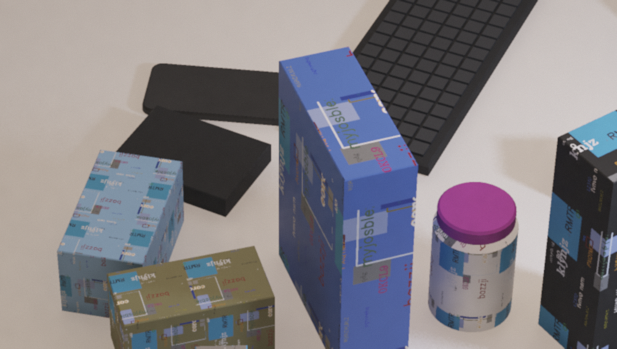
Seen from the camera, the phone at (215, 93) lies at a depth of 7 feet.
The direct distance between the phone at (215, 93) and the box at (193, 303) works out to 1 foot.
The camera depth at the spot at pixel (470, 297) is 6 feet.
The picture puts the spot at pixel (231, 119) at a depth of 7 feet.
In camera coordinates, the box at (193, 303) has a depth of 6 feet.
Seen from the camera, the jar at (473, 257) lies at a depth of 6 feet.
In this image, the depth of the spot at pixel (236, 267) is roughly 6 feet.
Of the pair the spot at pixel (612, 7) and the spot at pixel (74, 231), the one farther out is the spot at pixel (612, 7).
